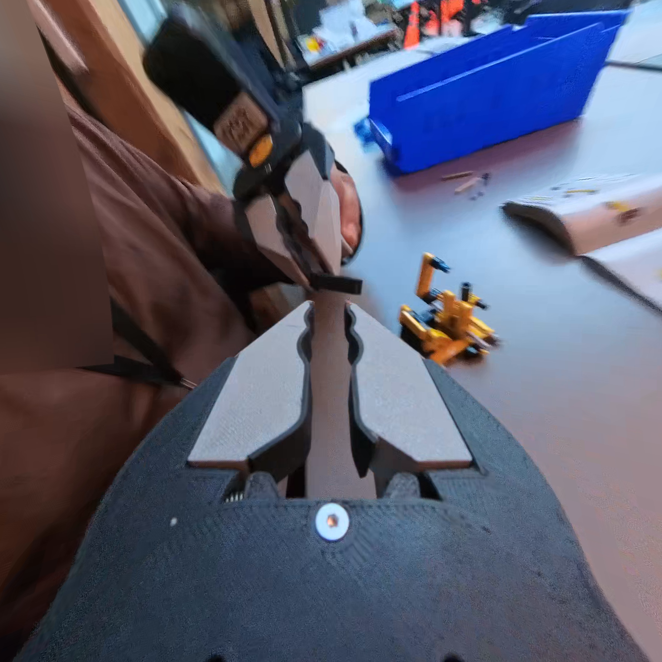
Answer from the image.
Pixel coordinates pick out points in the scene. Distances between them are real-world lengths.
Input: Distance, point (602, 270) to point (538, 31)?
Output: Around 50.4 centimetres
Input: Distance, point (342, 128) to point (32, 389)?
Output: Around 85.1 centimetres
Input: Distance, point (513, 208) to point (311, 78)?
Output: Around 354.5 centimetres
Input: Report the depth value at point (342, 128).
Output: Around 75.4 centimetres
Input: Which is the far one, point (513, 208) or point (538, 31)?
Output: Point (538, 31)
